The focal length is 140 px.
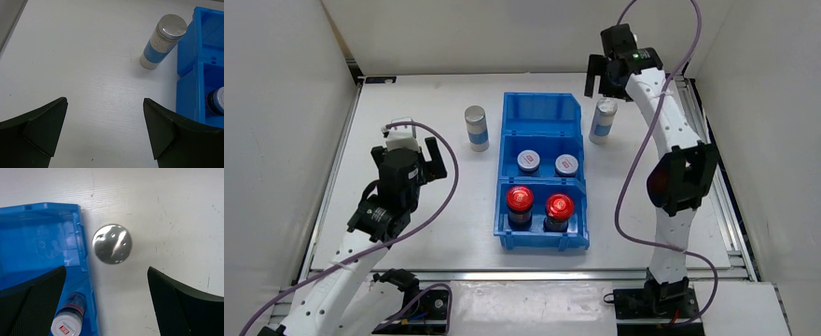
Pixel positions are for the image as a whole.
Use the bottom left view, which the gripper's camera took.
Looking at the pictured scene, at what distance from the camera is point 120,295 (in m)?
0.370

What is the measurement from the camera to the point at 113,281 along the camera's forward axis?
36.1cm

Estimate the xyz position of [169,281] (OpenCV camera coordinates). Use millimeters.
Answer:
(42, 20, 99)

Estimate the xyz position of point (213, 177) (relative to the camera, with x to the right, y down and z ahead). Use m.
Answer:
(0.232, -0.176, 0.312)

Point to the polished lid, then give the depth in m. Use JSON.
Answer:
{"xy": [112, 243], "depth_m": 0.339}

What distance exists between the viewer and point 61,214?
0.992 feet

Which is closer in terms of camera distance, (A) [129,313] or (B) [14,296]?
(B) [14,296]

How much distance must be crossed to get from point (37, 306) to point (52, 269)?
269mm

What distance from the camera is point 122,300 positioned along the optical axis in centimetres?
37.3

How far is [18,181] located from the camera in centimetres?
30.4

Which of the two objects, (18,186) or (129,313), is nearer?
(18,186)

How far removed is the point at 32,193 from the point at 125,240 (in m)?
0.239

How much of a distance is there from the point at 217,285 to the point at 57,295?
0.419 m

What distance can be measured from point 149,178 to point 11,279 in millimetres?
399

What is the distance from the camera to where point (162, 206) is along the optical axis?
32.3 cm

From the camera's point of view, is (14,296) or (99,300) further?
(99,300)

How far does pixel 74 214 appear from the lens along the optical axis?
267 millimetres

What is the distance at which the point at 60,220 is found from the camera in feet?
1.056
